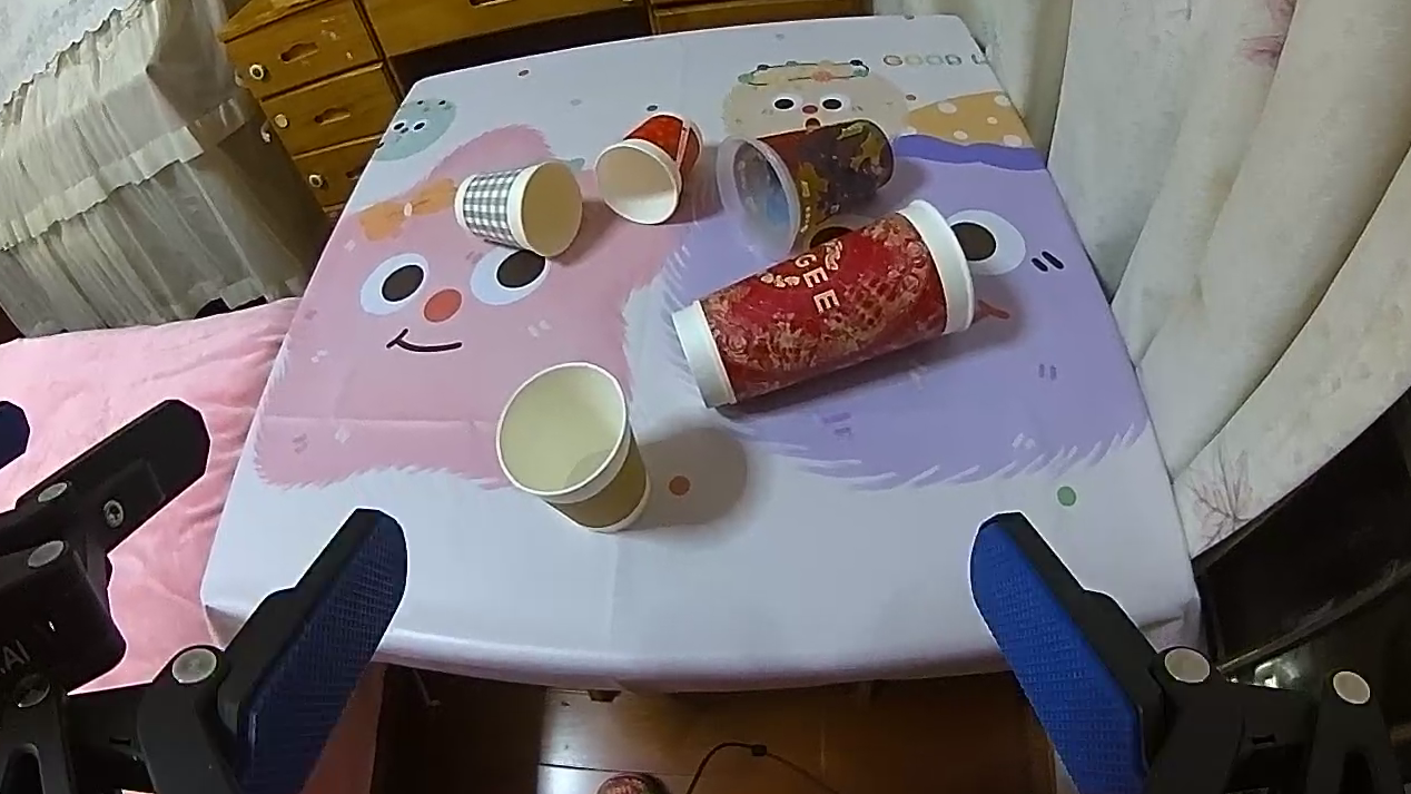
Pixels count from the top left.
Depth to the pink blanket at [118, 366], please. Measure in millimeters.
852
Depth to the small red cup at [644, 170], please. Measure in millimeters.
589
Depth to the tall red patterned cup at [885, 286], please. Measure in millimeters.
421
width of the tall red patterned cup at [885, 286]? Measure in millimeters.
79
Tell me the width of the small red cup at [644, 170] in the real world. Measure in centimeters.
7.5
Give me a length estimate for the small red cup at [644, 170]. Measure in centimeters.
10.5
